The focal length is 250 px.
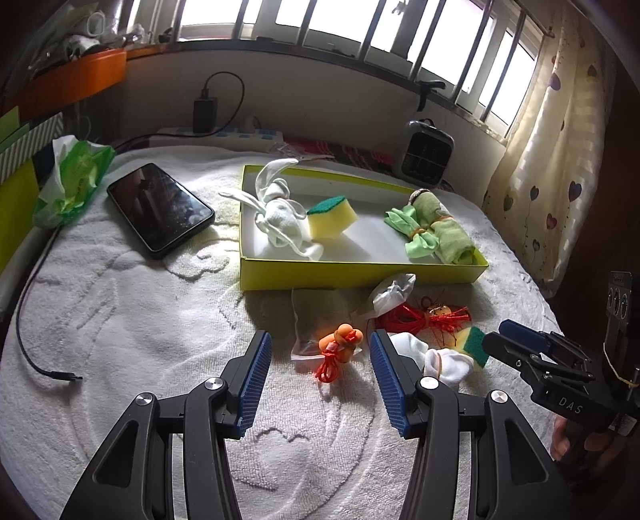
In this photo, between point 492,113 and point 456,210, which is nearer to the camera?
point 456,210

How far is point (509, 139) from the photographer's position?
53.0cm

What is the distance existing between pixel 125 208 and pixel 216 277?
0.466 ft

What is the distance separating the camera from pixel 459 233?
0.841 feet

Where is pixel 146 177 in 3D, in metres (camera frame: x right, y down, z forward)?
(-0.208, -0.114, 0.228)

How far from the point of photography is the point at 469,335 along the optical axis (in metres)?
0.178

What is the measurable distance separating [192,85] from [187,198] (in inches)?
14.43

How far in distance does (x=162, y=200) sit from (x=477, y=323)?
36.2 centimetres

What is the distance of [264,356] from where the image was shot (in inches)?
4.11

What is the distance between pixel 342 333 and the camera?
0.499ft

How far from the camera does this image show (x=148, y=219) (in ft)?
0.634

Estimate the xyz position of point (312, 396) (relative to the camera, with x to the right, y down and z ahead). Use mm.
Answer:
(-4, 80, 146)

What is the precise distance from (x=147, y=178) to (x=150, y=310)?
0.179 meters

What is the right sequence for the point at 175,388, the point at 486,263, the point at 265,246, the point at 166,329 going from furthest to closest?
the point at 486,263, the point at 265,246, the point at 166,329, the point at 175,388

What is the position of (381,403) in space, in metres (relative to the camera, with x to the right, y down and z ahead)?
(0.044, 0.093, 0.153)

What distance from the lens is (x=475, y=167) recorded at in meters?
0.610

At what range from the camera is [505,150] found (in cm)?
52.4

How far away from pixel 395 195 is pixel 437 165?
202mm

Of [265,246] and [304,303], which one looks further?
[265,246]

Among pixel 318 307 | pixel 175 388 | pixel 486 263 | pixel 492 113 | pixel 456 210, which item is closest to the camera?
pixel 175 388

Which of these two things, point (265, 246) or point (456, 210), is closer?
point (265, 246)

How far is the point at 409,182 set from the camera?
458 mm

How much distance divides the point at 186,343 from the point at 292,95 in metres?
0.513
